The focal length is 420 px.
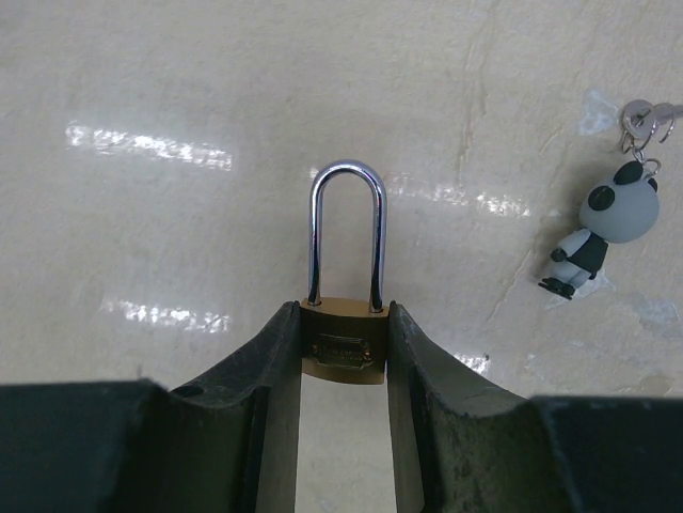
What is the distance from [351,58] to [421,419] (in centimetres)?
13.9

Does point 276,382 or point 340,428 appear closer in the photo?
point 276,382

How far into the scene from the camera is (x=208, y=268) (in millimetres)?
181

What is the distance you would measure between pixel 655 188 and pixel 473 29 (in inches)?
3.78

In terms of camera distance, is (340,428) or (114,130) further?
(340,428)

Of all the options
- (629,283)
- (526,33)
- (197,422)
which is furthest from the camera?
(629,283)

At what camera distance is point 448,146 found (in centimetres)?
17.1

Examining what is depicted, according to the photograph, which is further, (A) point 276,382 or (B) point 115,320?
(B) point 115,320

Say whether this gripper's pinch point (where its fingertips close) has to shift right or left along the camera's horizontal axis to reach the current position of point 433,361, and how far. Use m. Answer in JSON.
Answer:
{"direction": "right", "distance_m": 0.020}

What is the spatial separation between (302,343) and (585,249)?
116 millimetres

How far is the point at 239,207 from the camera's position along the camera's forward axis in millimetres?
176

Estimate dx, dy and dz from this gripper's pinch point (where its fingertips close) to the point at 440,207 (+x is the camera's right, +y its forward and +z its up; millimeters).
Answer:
(39, 27, 41)

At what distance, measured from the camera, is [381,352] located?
0.456ft

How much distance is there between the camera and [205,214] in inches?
6.96

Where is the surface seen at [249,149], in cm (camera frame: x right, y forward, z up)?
(-4.1, 17.1, 4.7)

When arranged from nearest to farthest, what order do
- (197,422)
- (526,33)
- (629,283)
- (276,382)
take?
(197,422) < (276,382) < (526,33) < (629,283)

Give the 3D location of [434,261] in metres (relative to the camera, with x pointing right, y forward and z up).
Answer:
(0.037, 0.181, 0.001)

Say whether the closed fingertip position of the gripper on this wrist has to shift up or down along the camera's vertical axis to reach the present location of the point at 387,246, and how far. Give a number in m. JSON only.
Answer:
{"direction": "up", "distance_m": 0.025}

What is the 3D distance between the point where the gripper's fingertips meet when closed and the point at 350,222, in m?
0.045

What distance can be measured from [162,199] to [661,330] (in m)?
0.227

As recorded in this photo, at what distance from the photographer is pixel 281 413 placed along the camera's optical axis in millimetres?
99

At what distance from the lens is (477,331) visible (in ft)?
0.615

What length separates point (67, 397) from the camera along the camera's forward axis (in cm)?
3.4

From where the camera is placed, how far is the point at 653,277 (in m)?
0.183

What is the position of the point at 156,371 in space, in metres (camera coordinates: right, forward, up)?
(-0.089, 0.191, -0.050)

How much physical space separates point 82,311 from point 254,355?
0.131 m

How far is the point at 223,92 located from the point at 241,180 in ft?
0.115
